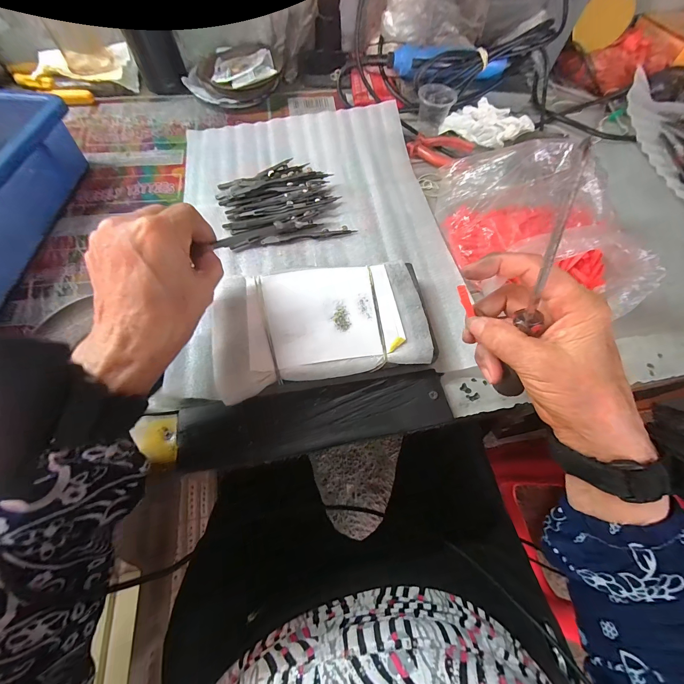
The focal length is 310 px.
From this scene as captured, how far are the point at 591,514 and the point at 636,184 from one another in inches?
18.39

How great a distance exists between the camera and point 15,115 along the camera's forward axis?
0.333m

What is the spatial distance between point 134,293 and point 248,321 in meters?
0.100

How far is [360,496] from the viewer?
82.7 cm

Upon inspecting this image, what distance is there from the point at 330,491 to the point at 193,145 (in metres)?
0.799

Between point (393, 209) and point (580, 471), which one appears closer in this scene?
point (580, 471)

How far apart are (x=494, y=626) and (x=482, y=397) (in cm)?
20.7

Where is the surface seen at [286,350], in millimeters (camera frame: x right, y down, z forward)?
(-47, 7, 261)

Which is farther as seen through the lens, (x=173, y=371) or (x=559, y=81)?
(x=559, y=81)

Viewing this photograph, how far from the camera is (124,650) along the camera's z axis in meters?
0.276

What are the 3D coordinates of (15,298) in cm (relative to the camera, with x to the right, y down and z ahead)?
(-32.0, -4.2, 30.2)

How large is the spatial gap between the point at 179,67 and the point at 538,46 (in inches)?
20.52

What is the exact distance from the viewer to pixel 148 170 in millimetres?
391

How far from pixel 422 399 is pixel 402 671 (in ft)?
0.581

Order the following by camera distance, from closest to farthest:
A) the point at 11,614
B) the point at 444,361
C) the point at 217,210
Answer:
the point at 11,614 < the point at 444,361 < the point at 217,210

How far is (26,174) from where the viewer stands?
30.6 centimetres

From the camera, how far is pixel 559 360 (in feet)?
0.593

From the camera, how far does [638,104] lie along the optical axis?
0.482 metres

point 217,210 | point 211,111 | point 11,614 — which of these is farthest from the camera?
point 211,111

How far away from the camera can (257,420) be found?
25.8cm

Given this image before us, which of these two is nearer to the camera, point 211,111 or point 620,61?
point 211,111

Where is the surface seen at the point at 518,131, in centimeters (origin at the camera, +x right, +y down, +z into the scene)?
(24.7, -29.5, 43.2)

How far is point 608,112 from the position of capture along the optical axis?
0.498 meters
